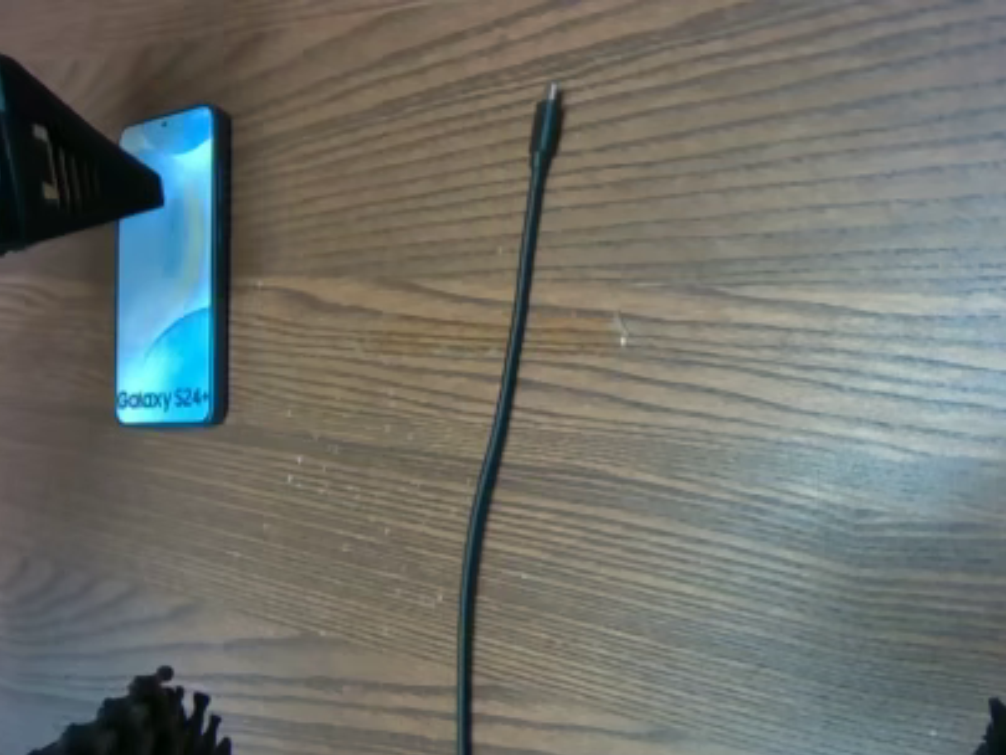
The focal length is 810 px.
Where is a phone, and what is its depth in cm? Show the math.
Location: (170, 363)
Edge pixels: (169, 426), (174, 113)
Apparent size = √((174 − 169)² + (426 − 113)²) = 313 px
True size ≈ 15.5 cm
Distance from the camera = focal length × true size / apparent size = 810 × 15.5 / 313 = 40.1 cm
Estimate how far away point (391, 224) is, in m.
0.355
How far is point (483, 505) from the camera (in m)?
0.331
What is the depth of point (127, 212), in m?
0.348
